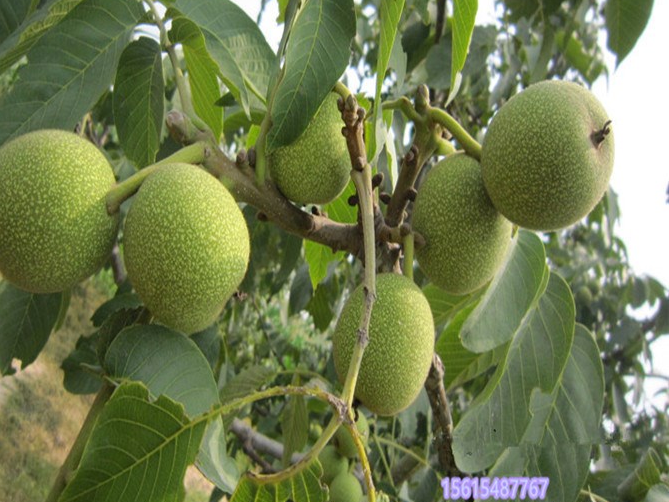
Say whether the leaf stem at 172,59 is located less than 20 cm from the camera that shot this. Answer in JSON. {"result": false}
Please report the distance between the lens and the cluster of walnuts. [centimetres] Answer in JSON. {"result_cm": 36.8}
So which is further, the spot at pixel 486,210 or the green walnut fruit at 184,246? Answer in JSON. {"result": "spot at pixel 486,210"}
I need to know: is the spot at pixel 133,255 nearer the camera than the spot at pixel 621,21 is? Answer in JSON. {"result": true}
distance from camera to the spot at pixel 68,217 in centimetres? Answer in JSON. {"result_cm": 33.3}
